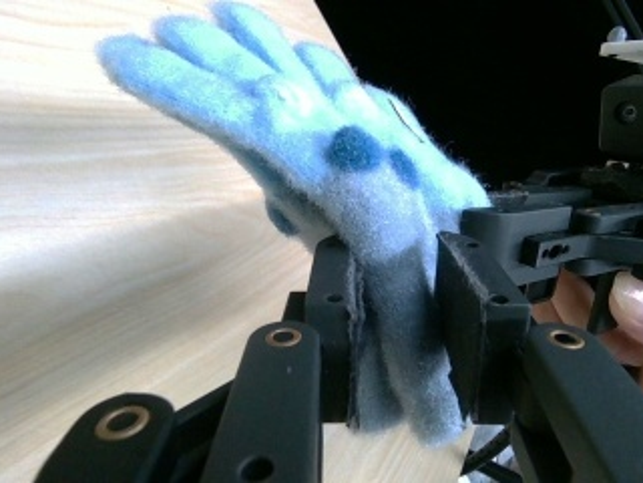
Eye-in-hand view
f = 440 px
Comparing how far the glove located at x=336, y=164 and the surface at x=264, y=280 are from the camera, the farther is the surface at x=264, y=280.
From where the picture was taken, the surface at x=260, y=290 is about 26 cm away.
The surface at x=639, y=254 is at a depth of 13 cm.
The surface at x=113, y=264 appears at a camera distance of 20 cm.
